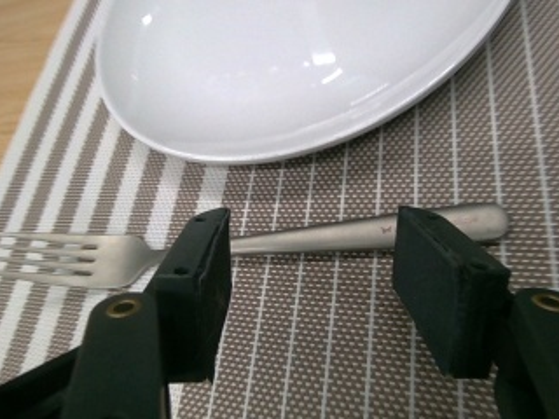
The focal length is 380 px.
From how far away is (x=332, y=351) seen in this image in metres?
0.122

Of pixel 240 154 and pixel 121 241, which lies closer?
pixel 240 154

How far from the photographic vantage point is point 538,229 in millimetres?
116

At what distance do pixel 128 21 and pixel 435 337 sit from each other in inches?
8.52

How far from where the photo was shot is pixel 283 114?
159 millimetres

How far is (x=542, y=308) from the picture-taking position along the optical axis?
0.209 feet

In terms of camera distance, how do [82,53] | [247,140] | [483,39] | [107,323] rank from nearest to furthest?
[107,323], [483,39], [247,140], [82,53]

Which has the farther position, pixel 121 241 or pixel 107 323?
pixel 121 241

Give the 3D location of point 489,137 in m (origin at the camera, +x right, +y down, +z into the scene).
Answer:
(0.074, -0.025, 0.132)

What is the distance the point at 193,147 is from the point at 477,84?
0.111 meters

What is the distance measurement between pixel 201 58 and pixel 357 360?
6.19 inches

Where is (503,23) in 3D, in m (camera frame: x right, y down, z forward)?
(0.088, -0.073, 0.147)

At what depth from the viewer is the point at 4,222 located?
19.9 centimetres

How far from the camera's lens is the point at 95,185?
0.612 feet

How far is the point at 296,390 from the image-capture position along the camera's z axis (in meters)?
0.121

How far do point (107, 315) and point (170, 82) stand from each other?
0.150 meters

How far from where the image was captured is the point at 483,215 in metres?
0.103
